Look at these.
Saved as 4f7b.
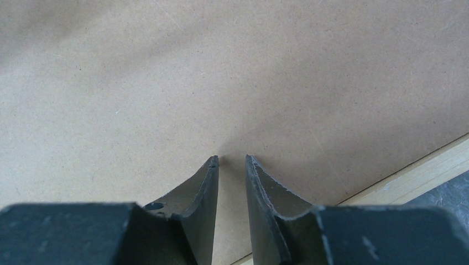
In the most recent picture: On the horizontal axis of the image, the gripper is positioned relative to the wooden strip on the left.
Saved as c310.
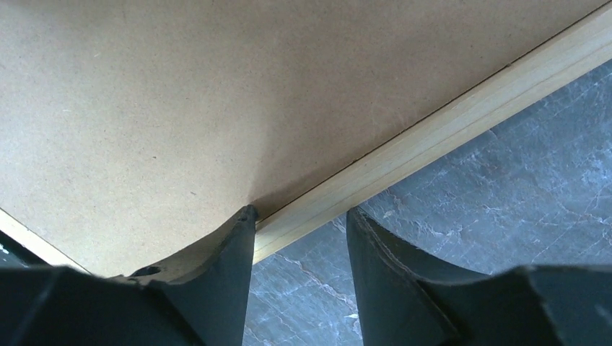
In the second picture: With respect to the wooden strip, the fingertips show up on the left side of the frame.
